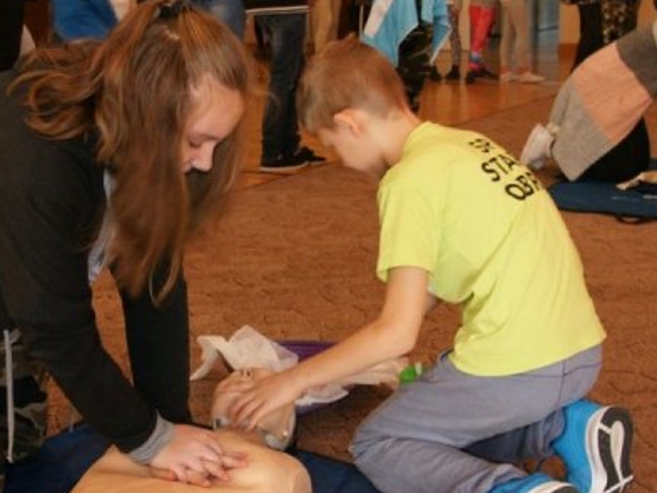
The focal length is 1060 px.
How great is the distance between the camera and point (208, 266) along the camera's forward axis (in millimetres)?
3228

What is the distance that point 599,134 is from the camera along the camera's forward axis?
13.5 ft

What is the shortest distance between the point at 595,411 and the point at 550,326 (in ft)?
0.57

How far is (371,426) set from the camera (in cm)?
179

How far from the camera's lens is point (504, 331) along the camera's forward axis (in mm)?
1711

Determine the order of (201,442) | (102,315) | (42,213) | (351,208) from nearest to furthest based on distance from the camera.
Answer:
1. (42,213)
2. (201,442)
3. (102,315)
4. (351,208)

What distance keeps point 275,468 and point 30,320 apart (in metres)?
0.46

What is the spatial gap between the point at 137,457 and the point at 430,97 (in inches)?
227

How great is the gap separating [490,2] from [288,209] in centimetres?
513

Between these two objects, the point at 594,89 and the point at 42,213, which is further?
the point at 594,89

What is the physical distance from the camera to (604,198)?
398 centimetres

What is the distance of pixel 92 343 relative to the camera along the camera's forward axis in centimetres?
145

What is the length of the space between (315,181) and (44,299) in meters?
3.14

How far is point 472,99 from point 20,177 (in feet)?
19.1

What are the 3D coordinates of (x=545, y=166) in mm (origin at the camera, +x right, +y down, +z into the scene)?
(872, -323, 4497)

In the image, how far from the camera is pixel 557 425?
5.93ft

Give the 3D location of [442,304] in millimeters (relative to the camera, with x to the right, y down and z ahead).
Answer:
(299, 157, 2901)

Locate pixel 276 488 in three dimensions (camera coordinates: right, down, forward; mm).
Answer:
(-78, 366, 1600)

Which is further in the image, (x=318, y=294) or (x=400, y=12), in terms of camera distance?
(x=400, y=12)

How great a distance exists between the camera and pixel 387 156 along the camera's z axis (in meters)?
1.79

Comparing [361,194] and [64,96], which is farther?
[361,194]

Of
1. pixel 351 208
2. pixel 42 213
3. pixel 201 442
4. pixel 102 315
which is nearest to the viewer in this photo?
pixel 42 213

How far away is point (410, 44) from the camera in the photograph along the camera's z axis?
459 centimetres
